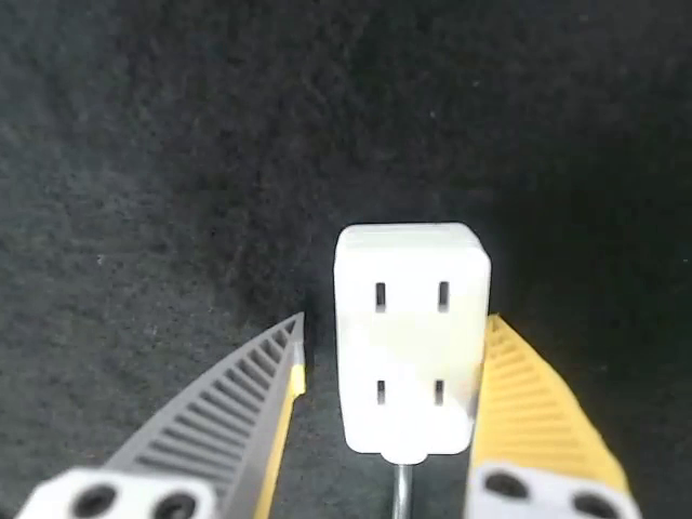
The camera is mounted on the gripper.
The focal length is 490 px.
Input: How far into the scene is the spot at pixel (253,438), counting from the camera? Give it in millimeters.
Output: Around 87 millimeters.
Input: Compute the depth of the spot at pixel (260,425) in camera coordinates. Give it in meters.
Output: It's about 0.090 meters away.
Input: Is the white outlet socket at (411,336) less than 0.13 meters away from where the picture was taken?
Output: Yes
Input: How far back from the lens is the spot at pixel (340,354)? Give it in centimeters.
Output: The spot at pixel (340,354) sits about 10.4 centimeters away.
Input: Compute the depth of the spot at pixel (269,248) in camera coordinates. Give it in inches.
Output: Roughly 4.6 inches.
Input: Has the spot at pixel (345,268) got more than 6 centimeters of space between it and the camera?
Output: Yes
